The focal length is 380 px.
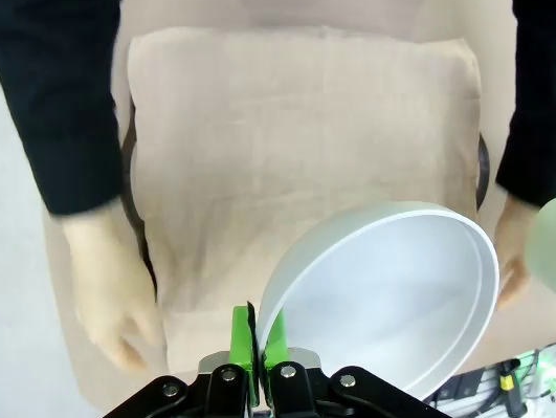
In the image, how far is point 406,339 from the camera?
6.97 inches

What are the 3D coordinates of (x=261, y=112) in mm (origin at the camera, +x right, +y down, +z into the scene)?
(-18, -103, 398)

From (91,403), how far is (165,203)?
0.294 meters

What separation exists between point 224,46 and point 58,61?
208mm

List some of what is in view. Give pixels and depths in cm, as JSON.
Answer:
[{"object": "bowl", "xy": [391, 294], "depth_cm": 17.2}, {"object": "mat", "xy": [296, 148], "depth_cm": 40.9}]

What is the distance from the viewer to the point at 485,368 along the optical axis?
670mm

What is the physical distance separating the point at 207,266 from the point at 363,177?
7.86 inches

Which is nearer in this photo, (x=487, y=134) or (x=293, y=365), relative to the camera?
(x=293, y=365)

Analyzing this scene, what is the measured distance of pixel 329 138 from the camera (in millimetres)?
412

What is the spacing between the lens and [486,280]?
157mm

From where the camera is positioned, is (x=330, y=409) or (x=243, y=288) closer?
(x=330, y=409)

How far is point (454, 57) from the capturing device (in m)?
0.406

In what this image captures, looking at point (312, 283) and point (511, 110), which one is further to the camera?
point (511, 110)

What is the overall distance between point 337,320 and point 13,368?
48.4 cm

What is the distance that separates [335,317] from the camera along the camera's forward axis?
0.565 feet

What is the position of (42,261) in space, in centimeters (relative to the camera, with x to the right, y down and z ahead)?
(-28.2, 6.1, 39.2)

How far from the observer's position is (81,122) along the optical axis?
0.230 metres

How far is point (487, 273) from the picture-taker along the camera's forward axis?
0.155 m
